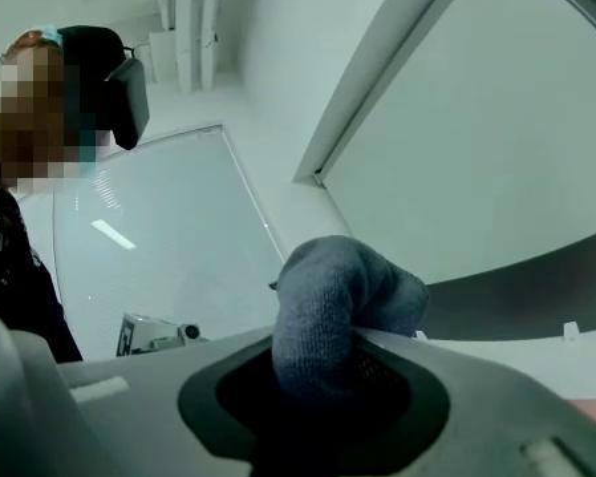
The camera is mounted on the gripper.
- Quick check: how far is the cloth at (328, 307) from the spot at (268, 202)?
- 107.7cm
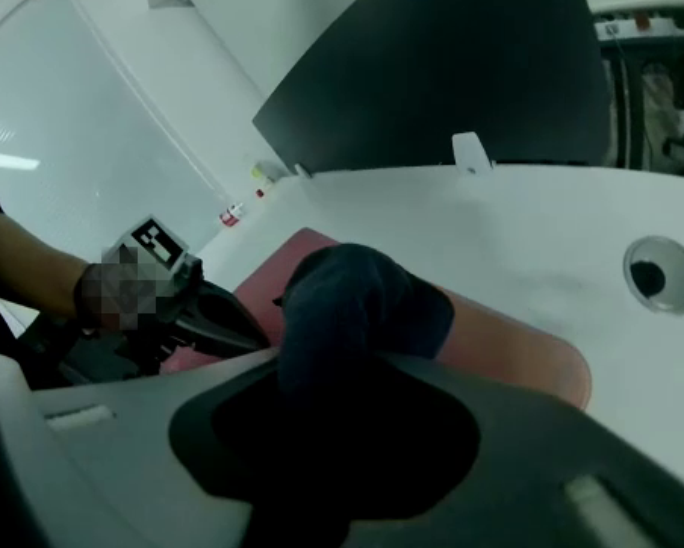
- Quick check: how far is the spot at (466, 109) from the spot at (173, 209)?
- 102.0cm
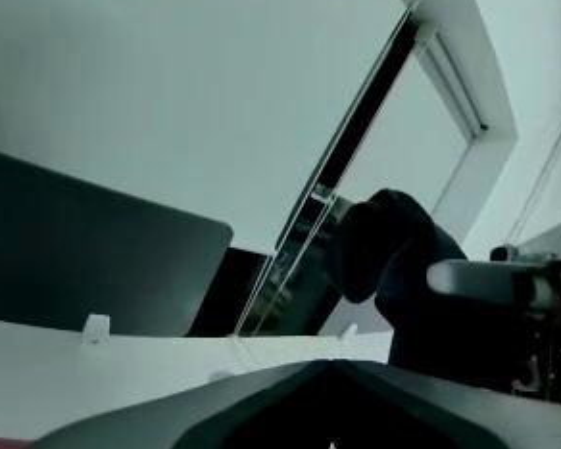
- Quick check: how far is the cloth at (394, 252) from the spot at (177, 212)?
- 31.5cm
